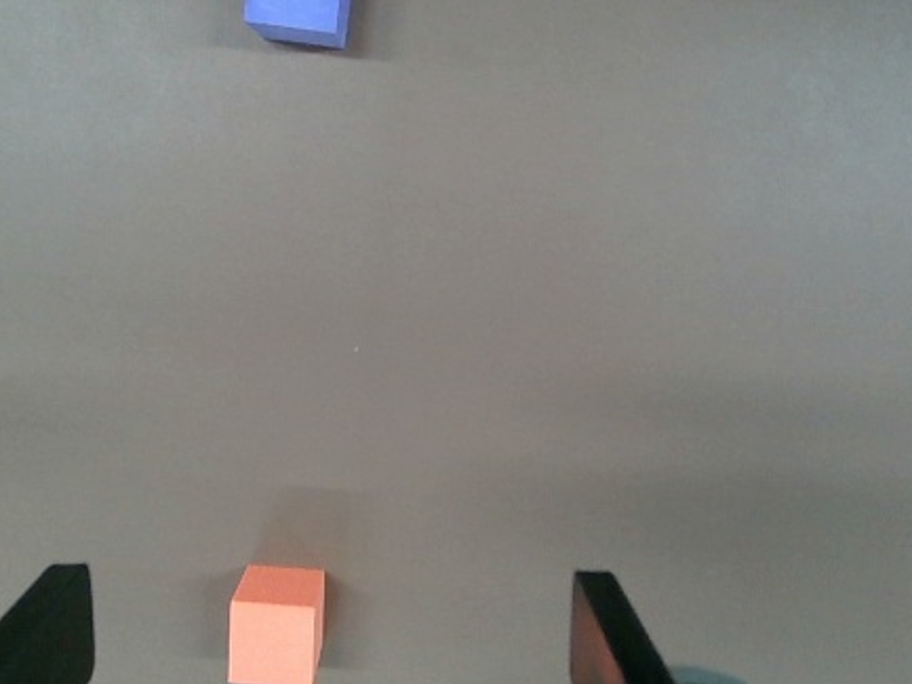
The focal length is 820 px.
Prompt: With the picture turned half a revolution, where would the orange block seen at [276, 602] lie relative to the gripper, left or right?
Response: right

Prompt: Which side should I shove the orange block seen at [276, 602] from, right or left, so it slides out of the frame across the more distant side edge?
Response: left

